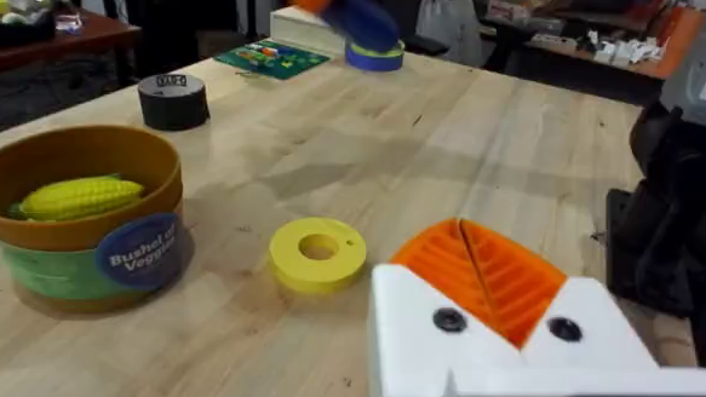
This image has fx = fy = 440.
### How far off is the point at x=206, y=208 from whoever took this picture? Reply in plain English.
Roughly 460 millimetres from the viewpoint.

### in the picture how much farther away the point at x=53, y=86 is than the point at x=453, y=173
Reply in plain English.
Looks like 2246 millimetres.

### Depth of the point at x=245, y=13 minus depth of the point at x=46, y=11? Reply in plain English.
Something like 1544 millimetres.

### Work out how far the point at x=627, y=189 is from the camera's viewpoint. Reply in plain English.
Maybe 578 millimetres.

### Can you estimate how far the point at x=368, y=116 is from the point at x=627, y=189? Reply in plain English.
Around 372 millimetres.

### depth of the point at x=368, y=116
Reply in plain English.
It's about 690 millimetres away.

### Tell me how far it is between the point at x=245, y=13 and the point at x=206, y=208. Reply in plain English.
It's about 2544 millimetres.

